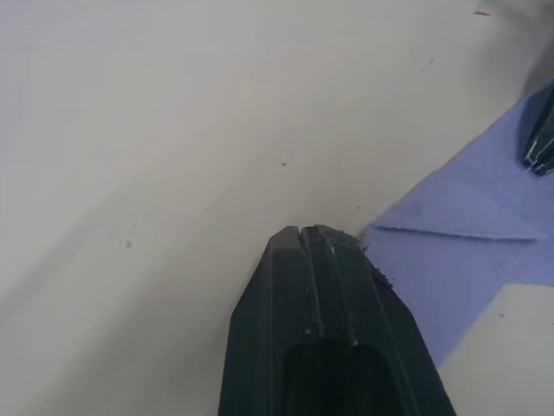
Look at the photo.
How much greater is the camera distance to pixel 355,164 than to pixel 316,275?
1.7 inches
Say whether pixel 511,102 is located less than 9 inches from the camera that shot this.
yes
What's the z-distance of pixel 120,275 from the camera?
3.7 inches
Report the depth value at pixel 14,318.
3.5 inches
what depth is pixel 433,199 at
4.2 inches
